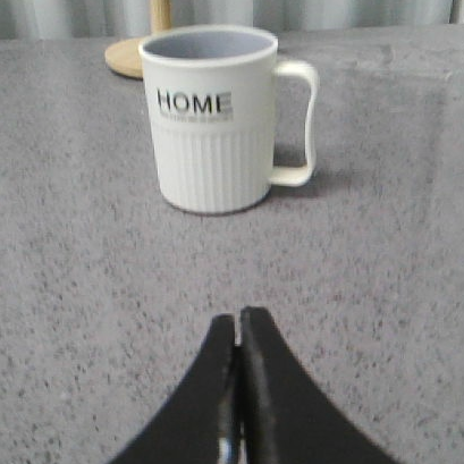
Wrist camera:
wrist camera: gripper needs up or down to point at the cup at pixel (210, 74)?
up
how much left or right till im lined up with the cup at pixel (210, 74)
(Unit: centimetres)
left: 1.6
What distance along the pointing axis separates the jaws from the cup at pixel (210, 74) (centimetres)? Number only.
21.3
